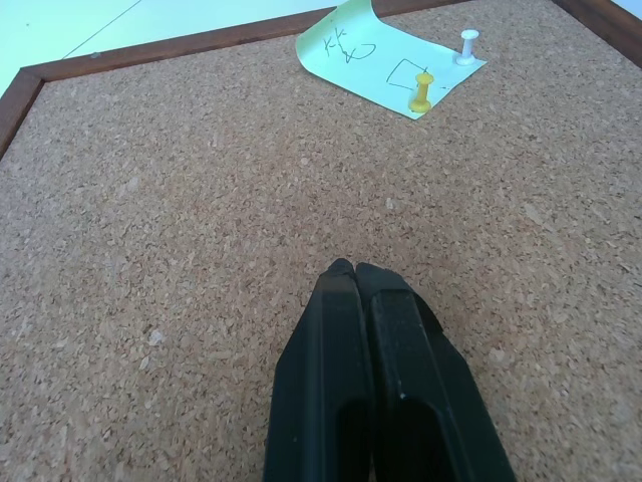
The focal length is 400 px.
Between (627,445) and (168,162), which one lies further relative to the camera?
(168,162)

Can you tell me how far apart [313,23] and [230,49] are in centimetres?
4.5

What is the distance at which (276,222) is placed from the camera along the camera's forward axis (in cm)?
12.4

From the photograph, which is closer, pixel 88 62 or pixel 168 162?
pixel 168 162

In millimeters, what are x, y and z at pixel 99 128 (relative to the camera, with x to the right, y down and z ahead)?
(-96, -51, 171)

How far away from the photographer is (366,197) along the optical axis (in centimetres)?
12.6

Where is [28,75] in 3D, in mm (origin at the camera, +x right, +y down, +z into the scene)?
(-153, -89, 206)

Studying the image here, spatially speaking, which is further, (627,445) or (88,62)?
(88,62)

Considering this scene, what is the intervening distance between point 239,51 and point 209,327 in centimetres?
15.1

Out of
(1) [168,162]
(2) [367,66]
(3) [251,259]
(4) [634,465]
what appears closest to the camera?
(4) [634,465]

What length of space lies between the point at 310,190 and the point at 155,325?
0.062m

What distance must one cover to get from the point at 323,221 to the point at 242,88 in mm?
89

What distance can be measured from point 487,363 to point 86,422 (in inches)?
3.77

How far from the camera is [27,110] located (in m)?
0.187

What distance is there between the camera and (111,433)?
0.091 metres

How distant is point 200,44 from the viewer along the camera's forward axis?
8.08 inches

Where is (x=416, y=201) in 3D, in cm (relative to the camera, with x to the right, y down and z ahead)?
(3.0, -1.3, 12.2)

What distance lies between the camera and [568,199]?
11.5 centimetres

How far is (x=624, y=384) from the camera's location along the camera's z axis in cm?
8.4

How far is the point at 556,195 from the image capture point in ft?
0.384

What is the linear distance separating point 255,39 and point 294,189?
0.115 m

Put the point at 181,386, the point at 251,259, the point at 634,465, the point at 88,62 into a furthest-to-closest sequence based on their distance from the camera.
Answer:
1. the point at 88,62
2. the point at 251,259
3. the point at 181,386
4. the point at 634,465

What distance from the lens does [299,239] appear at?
119mm
